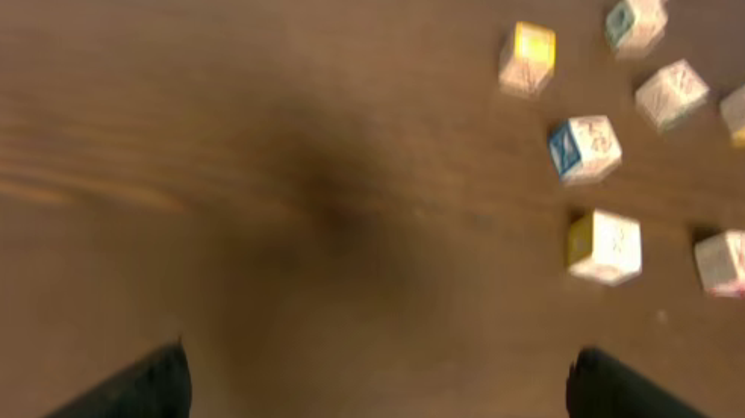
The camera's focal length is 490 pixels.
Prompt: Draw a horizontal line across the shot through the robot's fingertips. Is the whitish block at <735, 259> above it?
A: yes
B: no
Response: A

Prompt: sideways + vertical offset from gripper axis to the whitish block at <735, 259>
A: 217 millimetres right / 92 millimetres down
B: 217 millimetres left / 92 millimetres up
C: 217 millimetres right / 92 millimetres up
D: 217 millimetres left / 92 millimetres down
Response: A

